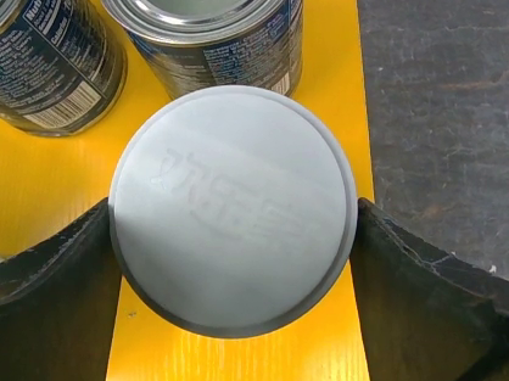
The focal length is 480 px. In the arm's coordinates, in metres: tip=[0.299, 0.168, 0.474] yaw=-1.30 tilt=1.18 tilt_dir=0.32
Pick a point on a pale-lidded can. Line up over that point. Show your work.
Pale-lidded can: pixel (231, 225)
Going straight down, the gripper lands at: (237, 213)
Offset right in the image ≈ 0.002 m
Offset up in the image ≈ -0.009 m
Image right, in the arm's axes = (cos(yaw), sin(yaw)) = (cos(-1.30), sin(-1.30)) = (0.267, -0.964)
Image up, in the arm's axes = (-sin(yaw), cos(yaw)) = (0.964, 0.267)
Move = offset right * image right + offset up * image up = 0.002 * (0.267, -0.964) + (-0.009) * (0.964, 0.267) = (-0.008, -0.004) m
Goal = tip + move = (0.299, 0.168) + (-0.008, -0.004) = (0.291, 0.164) m
Distance to move = sqrt((-0.008)^2 + (-0.004)^2) = 0.009 m
Lined up before the move (within 0.02 m)? 0.009 < 0.02, so yes
